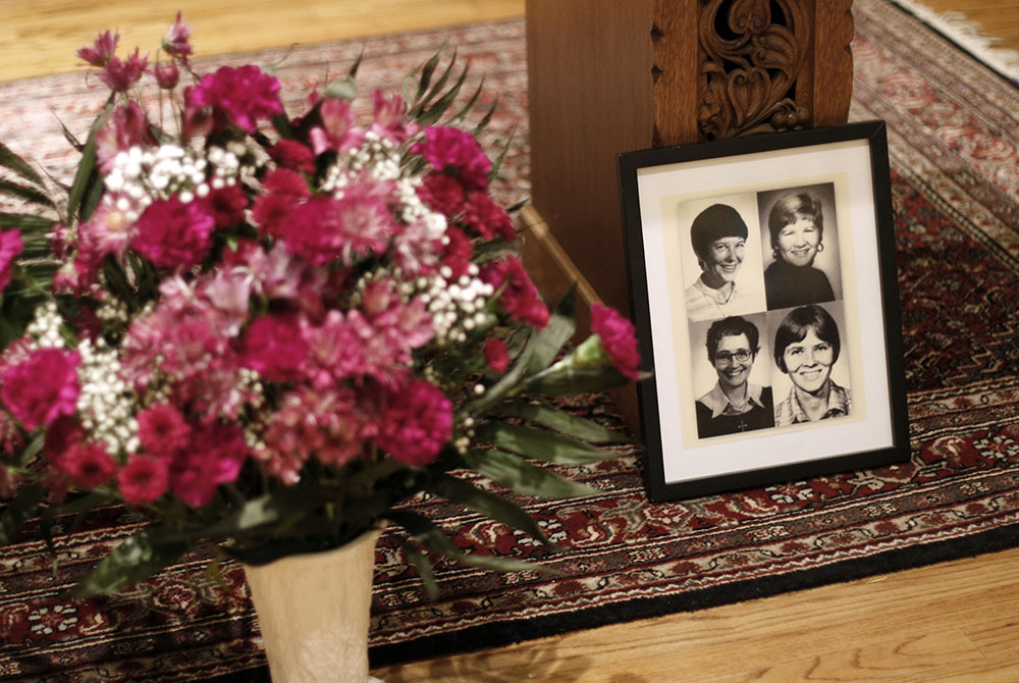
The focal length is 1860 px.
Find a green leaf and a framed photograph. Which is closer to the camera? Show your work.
Green leaf: pixel (449, 548), depth ≈ 169.9 cm
Framed photograph: pixel (765, 308), depth ≈ 232.8 cm
Compare the depths: 169.9 < 232.8
Answer: green leaf
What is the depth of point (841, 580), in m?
2.20
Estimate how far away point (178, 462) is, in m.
1.57
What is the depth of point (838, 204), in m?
2.32
